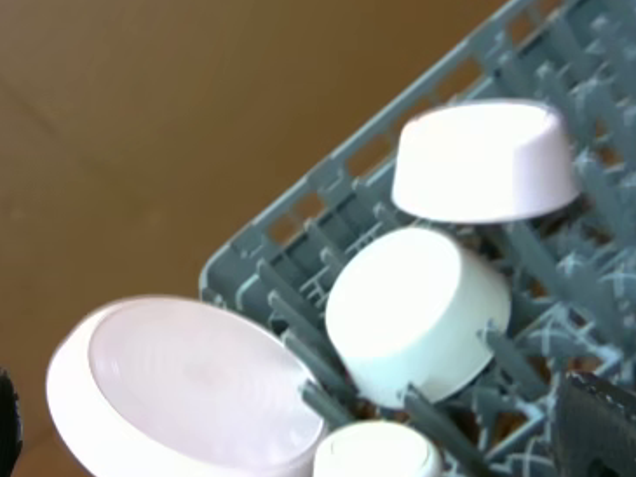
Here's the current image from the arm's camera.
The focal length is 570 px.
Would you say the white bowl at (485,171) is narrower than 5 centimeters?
no

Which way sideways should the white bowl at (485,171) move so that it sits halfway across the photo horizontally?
left

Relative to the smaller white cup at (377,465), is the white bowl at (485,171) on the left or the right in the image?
right

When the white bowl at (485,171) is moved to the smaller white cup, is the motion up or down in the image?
down

